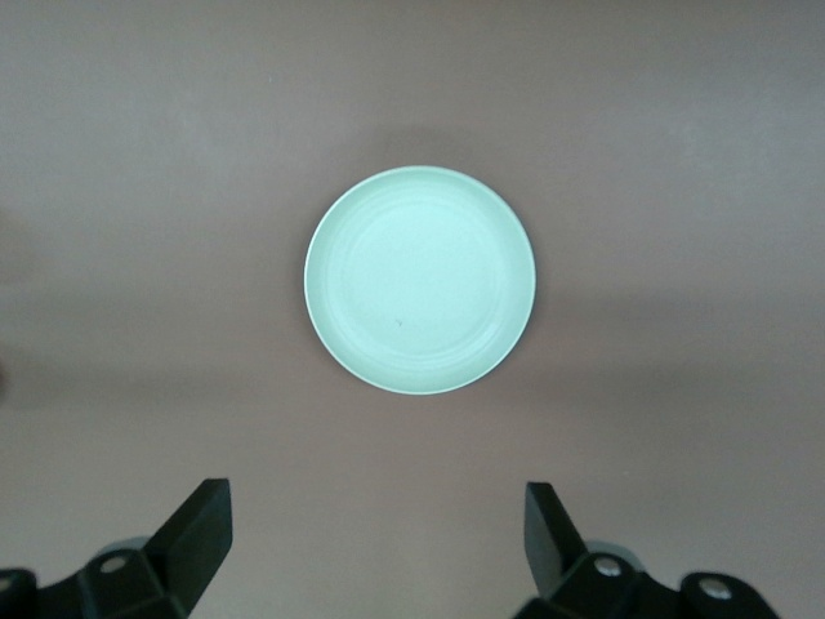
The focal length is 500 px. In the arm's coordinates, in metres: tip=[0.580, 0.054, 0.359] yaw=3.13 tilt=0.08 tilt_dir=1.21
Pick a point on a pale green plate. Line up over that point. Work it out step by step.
Pale green plate: pixel (420, 280)
Spot straight below the gripper: (411, 302)
Gap right in the picture ~ 0.010 m
Gap up in the picture ~ 0.023 m
Picture right, in the arm's axes = (cos(yaw), sin(yaw)) = (cos(3.13), sin(3.13)) = (-1.000, 0.012)
Picture up, in the arm's axes = (-sin(yaw), cos(yaw)) = (-0.012, -1.000)
Move = gap right * picture right + gap up * picture up = 0.010 * (-1.000, 0.012) + 0.023 * (-0.012, -1.000) = (-0.010, -0.023) m
Goal = tip + move = (0.580, 0.054) + (-0.010, -0.023) = (0.570, 0.031) m
Length of the move = sqrt((-0.010)**2 + (-0.023)**2) = 0.025 m
Already lined up (within 0.02 m)? 0.025 >= 0.02, so no
